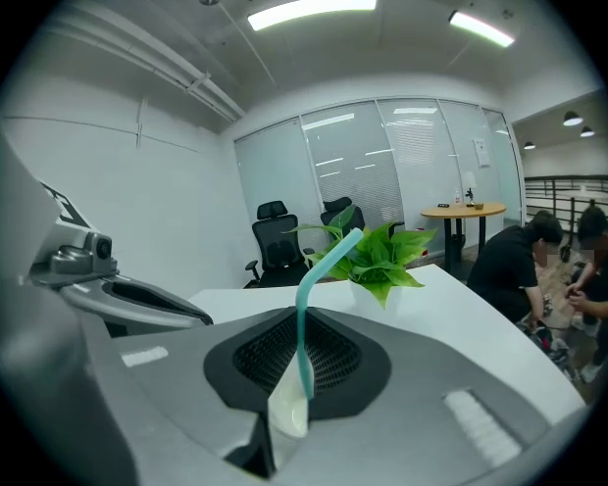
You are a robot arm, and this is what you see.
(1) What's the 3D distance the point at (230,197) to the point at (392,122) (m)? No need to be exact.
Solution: 2.59 meters.
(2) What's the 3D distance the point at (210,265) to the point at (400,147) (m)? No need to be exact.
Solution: 2.80 meters.
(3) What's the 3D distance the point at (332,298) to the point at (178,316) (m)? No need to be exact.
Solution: 0.34 meters.
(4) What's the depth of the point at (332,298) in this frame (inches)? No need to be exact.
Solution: 14 inches.
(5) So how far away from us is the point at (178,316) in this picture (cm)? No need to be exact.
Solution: 7 centimeters.
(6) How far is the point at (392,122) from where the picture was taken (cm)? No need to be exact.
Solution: 142 centimeters.
